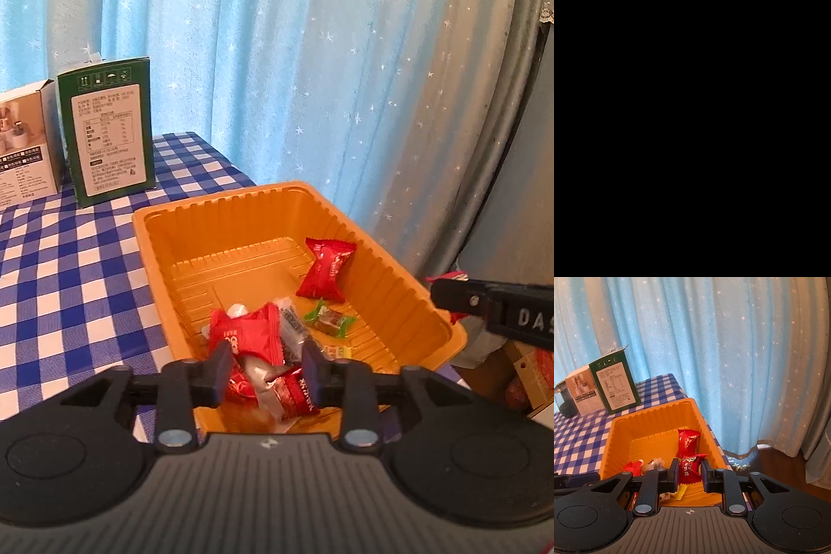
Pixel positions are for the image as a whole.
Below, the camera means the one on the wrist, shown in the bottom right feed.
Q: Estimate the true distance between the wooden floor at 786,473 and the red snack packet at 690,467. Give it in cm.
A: Around 117.3 cm
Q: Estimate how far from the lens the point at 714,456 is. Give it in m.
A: Around 0.235 m
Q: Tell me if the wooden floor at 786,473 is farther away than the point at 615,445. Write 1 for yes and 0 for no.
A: 1
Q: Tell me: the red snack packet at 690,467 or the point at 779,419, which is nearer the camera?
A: The red snack packet at 690,467
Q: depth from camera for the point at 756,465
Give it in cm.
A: Around 109.4 cm
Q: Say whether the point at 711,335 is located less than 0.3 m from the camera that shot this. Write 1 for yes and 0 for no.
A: 0
